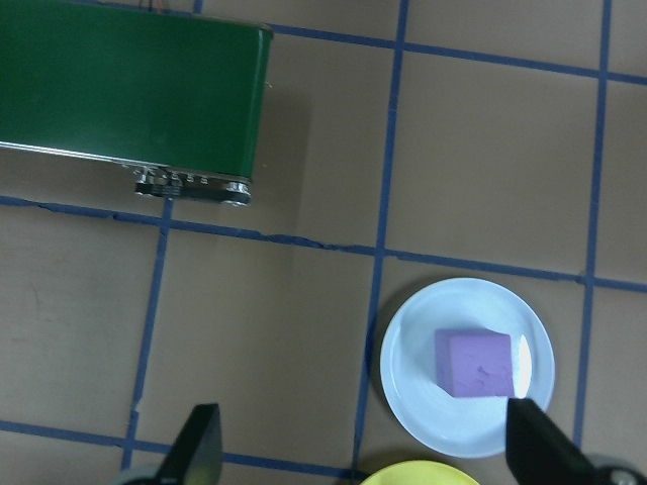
the purple block at (x=474, y=367) camera range:
46cm
depth to the pale blue plate at (x=414, y=405):
51cm
spatial distance pixel (x=424, y=463) to the purple block at (x=474, y=367):
13cm
pixel (x=540, y=343) observed depth:
51cm
pixel (x=143, y=181) distance to camera:
49cm
